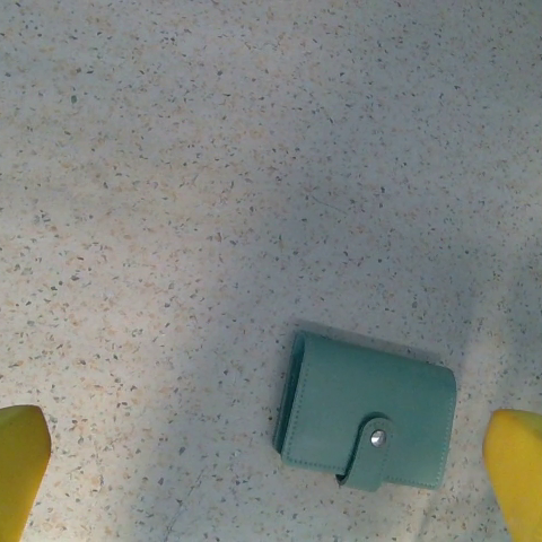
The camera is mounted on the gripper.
Measured along the approach axis, the fingertips are short of the grey-green folding card holder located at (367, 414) by 123 mm.
The grey-green folding card holder is positioned to the gripper's right.
